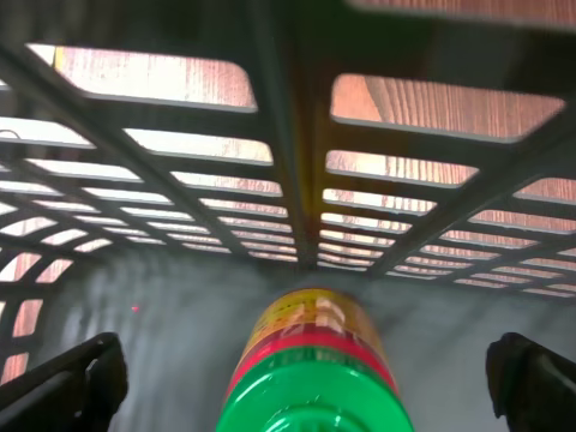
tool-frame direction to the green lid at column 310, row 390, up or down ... down
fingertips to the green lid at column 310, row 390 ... 2.1 cm
